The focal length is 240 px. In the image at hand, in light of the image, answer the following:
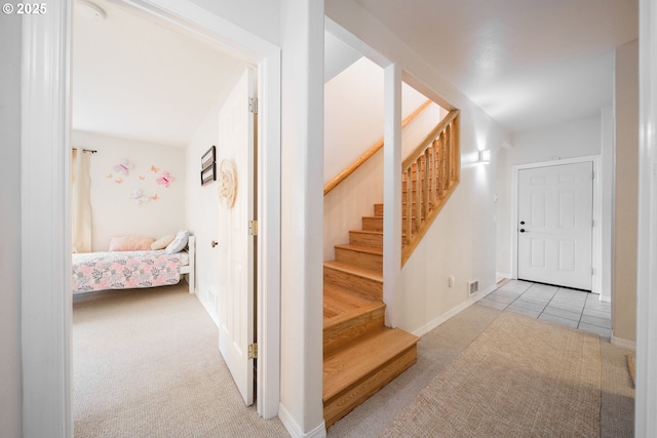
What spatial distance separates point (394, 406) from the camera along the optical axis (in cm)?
143

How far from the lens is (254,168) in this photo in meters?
1.46

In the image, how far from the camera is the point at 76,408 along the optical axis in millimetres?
1417

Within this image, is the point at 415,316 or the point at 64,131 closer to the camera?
the point at 64,131

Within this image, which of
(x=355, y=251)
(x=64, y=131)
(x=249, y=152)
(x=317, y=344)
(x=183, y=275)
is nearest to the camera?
(x=64, y=131)

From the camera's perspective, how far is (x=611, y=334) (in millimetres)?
2236

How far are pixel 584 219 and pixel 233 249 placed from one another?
4837 mm

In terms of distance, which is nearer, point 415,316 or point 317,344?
point 317,344

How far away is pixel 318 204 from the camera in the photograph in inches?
47.3

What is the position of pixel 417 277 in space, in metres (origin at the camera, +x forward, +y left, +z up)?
(2.21, -0.81, -0.54)

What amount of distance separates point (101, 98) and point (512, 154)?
19.6 feet

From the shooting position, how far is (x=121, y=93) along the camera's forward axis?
2.57 meters

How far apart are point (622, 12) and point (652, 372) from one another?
8.19 feet

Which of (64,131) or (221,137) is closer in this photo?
(64,131)

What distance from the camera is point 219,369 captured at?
1.79 m

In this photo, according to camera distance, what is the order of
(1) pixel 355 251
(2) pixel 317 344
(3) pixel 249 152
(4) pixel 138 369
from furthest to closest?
(1) pixel 355 251 > (4) pixel 138 369 > (3) pixel 249 152 > (2) pixel 317 344

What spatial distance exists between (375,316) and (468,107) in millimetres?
2709

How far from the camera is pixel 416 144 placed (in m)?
3.86

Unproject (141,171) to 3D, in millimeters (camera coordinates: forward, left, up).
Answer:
(4207, 3272, 825)

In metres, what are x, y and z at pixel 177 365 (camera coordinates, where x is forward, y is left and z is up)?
(1.84, 1.16, -1.12)

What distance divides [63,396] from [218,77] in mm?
2461

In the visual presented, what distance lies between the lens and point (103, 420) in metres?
1.35

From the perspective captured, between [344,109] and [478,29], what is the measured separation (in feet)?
4.61
